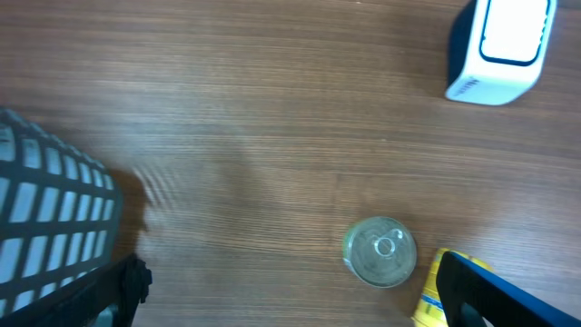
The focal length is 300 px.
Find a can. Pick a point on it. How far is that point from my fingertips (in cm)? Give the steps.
Where the fingertips would meet: at (287, 268), depth ≈ 9.5 cm
Can: at (379, 254), depth ≈ 32.0 cm
Ahead = object depth - fingertip depth = 32.0 - 9.5 = 22.5 cm
Right of the fingertips ≈ 9.8 cm
Down from the fingertips ≈ 6.5 cm
Straight-line distance = sqrt(ahead^2 + right^2 + down^2) = sqrt(22.5^2 + 9.8^2 + 6.5^2) = 25.4 cm
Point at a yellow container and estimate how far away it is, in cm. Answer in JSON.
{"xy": [430, 312], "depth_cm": 30.4}
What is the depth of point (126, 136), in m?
0.364
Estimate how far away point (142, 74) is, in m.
0.382
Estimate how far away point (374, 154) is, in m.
0.375
